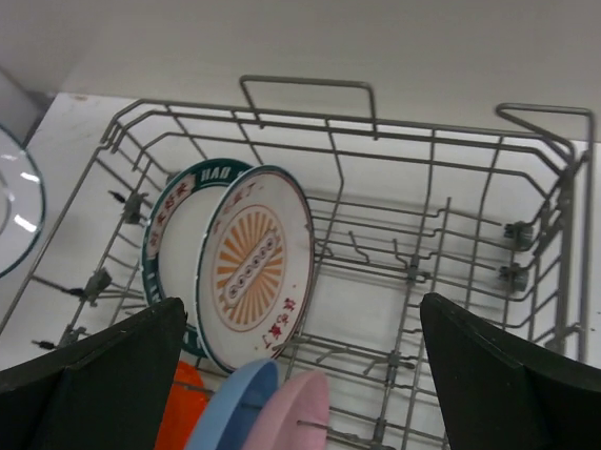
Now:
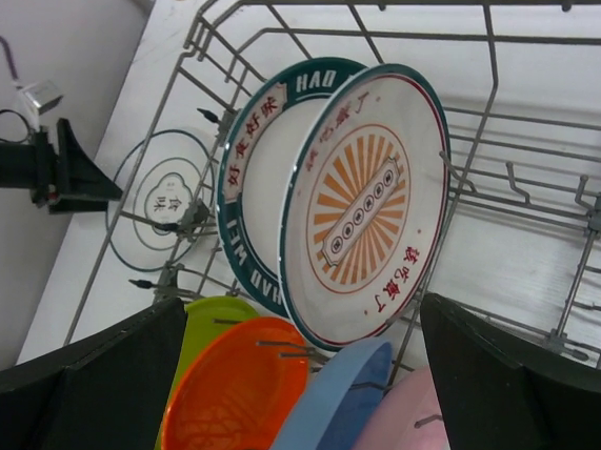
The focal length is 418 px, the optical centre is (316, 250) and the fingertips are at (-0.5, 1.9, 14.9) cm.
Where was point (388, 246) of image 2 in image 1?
[272, 296]
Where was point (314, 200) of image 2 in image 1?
[217, 256]
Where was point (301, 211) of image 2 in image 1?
[209, 263]
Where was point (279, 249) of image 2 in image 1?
[195, 291]
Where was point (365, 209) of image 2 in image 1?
[253, 266]
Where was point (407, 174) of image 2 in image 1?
[283, 242]
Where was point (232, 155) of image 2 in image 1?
[154, 222]
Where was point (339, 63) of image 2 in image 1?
[233, 162]
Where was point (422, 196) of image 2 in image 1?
[295, 259]
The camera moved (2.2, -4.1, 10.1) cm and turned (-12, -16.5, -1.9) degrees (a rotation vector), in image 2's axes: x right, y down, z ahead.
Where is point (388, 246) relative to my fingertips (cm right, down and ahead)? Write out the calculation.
Same point in image 1: (272, 296)
Lens distortion: small
With the camera's turn undone = (272, 296) rotated by (12, 16.5, 1.9) degrees = (394, 208)
Disparity in y = 208 - 246 = -38 px
Pixels from centre = 208 - 250 = -42 px
Depth = (focal length * move down - pixels from centre * move ahead) / disparity = (418 * (-4.1) - (-42) * 10.1) / (-38) = (-1713.8 - (-424.2)) / (-38) = -1289.6 / (-38) = 33.9 cm
Right of the camera = (x - centre x) * depth / focal length = (388 - 316) * 33.9 / 418 = 5.8 cm
Down from the camera = (y - centre y) * depth / focal length = (246 - 250) * 33.9 / 418 = -0.3 cm
From the fingertips = (right, down, depth) - fingertips = (5.8, -0.3, 33.9) - (-0.5, 1.9, 14.9) = (6.3, -2.2, 19.0) cm
Between the fingers? no
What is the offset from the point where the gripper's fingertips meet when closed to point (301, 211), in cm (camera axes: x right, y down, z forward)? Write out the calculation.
Same point in image 1: (209, 263)
Lens distortion: small
With the camera's turn undone = (209, 263) rotated by (12, 16.5, 1.9) degrees = (332, 173)
Disparity in y = 173 - 211 = -38 px
Pixels from centre = 173 - 250 = -77 px
Depth = (focal length * move down - pixels from centre * move ahead) / disparity = (418 * (-4.1) - (-77) * 10.1) / (-38) = (-1713.8 - (-777.7)) / (-38) = -936.1 / (-38) = 24.6 cm
Right of the camera = (x - centre x) * depth / focal length = (301 - 316) * 24.6 / 418 = -0.9 cm
Down from the camera = (y - centre y) * depth / focal length = (211 - 250) * 24.6 / 418 = -2.3 cm
From the fingertips = (right, down, depth) - fingertips = (-0.9, -2.3, 24.6) - (-0.5, 1.9, 14.9) = (-0.4, -4.2, 9.7) cm
Between the fingers? no
